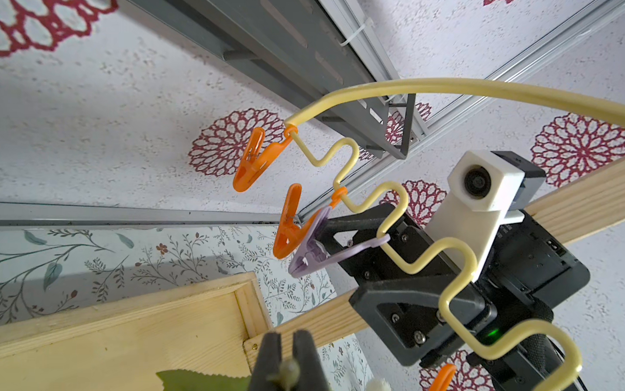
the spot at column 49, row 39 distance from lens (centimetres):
22
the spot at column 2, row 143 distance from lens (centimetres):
27
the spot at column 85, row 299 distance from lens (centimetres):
34
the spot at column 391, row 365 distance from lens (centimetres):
79
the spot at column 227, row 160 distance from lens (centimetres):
50
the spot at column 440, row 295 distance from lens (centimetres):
18
